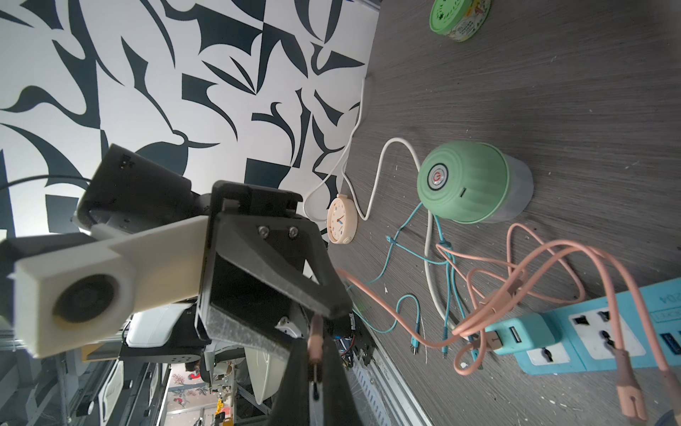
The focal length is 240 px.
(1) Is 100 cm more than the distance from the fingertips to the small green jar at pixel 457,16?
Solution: yes
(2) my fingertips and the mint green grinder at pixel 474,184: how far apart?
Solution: approximately 22.0 cm
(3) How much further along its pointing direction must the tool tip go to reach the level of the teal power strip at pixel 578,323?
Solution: approximately 8.9 cm
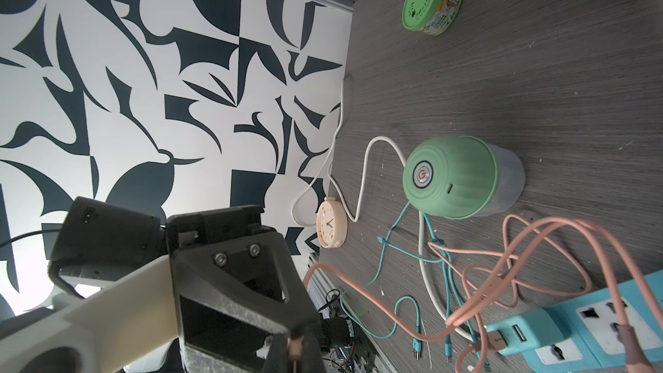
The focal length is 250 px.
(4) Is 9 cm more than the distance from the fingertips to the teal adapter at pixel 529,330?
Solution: no
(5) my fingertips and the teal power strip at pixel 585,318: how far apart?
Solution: approximately 25.9 cm
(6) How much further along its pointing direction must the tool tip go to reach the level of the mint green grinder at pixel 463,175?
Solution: approximately 16.6 cm
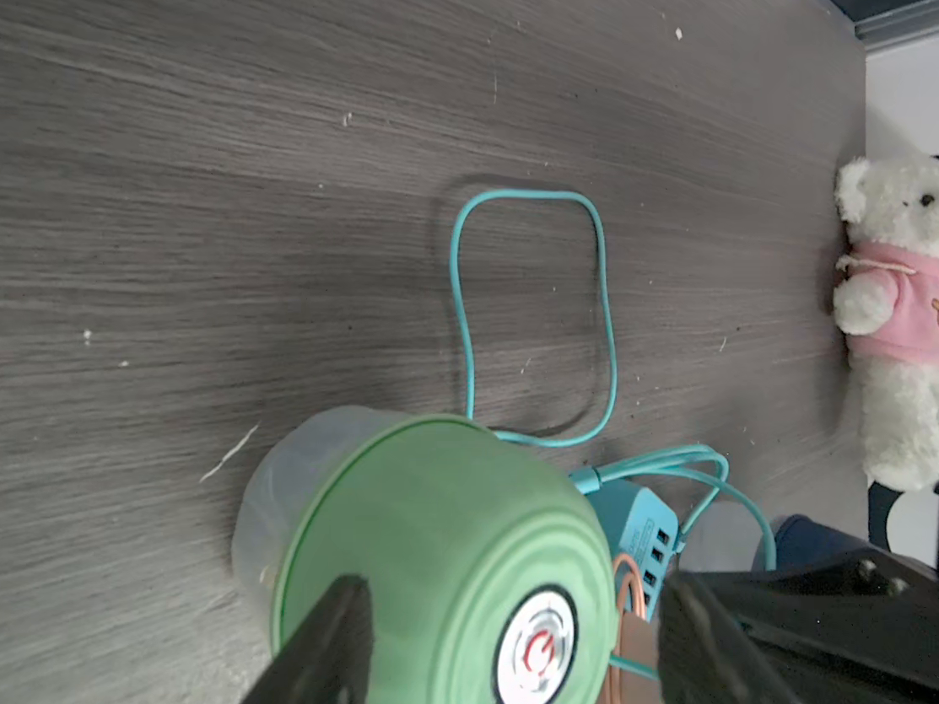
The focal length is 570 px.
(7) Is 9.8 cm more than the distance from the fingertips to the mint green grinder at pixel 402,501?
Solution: yes
